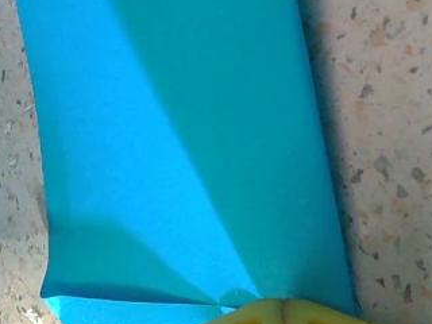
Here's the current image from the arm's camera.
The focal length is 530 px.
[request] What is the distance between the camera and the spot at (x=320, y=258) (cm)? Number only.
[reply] 8.9
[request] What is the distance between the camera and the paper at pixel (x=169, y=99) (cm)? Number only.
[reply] 11.4
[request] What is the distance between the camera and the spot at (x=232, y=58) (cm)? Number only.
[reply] 9.9
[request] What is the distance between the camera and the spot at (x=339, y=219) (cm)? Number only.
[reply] 8.6
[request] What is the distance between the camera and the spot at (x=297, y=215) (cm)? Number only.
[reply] 9.2
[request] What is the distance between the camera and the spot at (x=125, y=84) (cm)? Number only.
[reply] 12.5
